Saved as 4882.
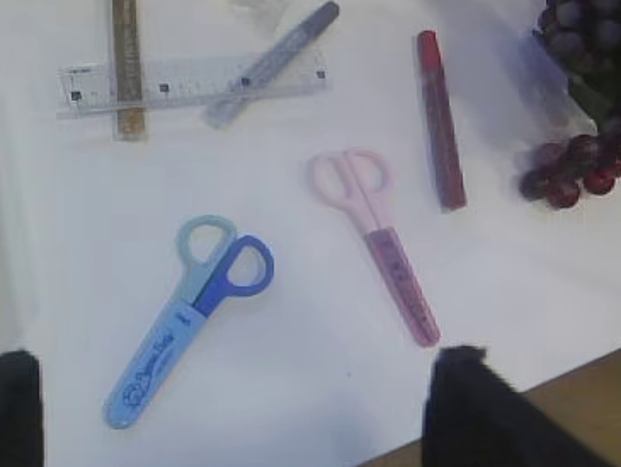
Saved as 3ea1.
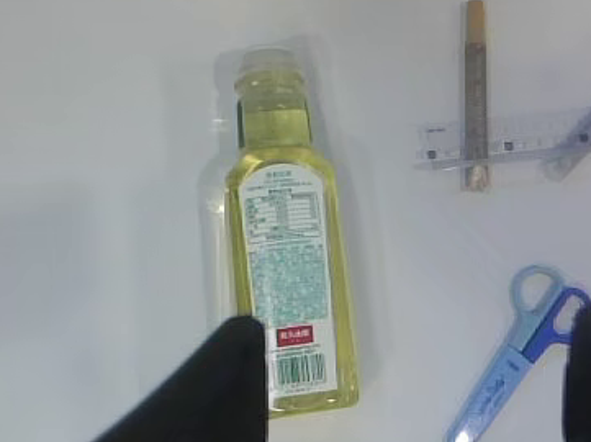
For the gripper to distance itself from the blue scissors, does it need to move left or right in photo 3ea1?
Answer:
left
